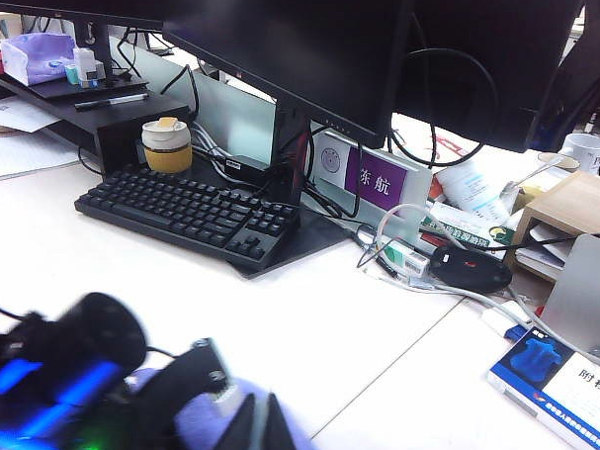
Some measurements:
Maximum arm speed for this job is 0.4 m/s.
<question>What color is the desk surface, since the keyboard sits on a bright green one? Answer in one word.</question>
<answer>White</answer>
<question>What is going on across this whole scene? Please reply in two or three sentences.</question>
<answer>This is a workspace with dark monitors standing along a low partition and a keyboard in front of them. Loose cables, papers and boxes are gathered toward the back and right, while much of the white desktop in the middle is clear. Part of a dark device with blue and green light shows at the lower left.</answer>
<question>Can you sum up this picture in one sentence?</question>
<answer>It shows a cluttered white office desk with a keyboard, monitors, cables and various small items, with a dark gripper blurred in the lower left.</answer>
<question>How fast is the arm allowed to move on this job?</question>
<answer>At most 0.4 m/s</answer>
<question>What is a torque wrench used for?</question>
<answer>It tightens a bolt or nut to a specific torque.</answer>
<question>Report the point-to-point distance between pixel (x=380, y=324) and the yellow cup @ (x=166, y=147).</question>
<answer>Around 0.481 m</answer>
